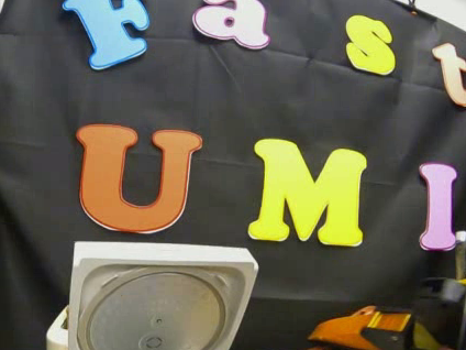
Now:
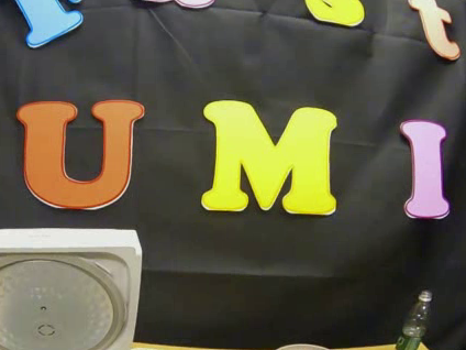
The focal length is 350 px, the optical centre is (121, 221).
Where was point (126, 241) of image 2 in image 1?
[245, 257]
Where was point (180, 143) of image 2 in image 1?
[231, 175]
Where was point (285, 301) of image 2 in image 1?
[314, 324]
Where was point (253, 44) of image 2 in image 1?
[299, 87]
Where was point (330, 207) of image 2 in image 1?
[357, 239]
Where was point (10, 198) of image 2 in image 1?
[62, 217]
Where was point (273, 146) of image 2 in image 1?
[312, 183]
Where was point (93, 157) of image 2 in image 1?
[151, 184]
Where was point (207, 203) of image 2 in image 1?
[253, 232]
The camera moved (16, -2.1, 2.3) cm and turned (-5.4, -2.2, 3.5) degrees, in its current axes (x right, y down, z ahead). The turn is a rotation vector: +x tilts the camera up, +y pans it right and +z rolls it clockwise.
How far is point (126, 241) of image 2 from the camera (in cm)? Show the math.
Match in image 1: (245, 257)
Lens distortion: too large to triangulate
Depth: about 37.2 cm
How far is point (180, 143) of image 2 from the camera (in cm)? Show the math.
Match in image 1: (231, 175)
Lens distortion: too large to triangulate
Depth: about 78.5 cm
